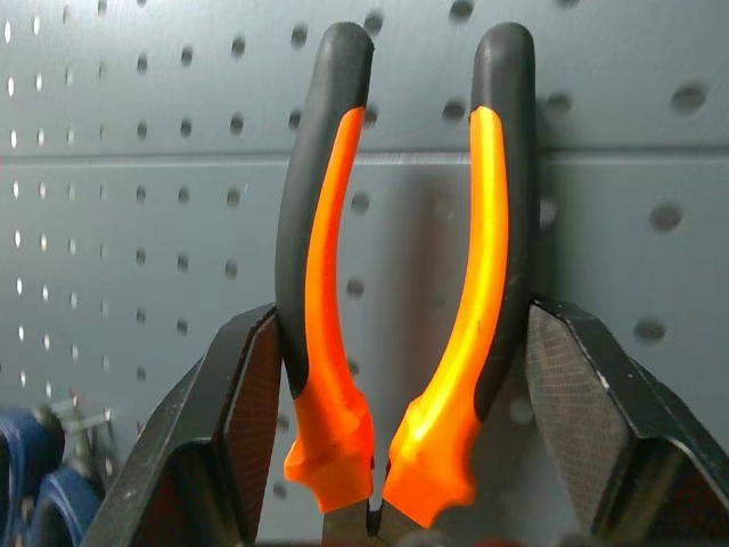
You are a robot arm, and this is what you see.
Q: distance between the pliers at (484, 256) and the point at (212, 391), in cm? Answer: 5.3 cm
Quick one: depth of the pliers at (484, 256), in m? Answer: 0.084 m
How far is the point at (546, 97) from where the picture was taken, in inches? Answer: 4.2 in
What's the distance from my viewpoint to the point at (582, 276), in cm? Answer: 10.3 cm
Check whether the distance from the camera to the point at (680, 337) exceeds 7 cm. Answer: Yes
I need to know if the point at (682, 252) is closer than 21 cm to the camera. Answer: Yes
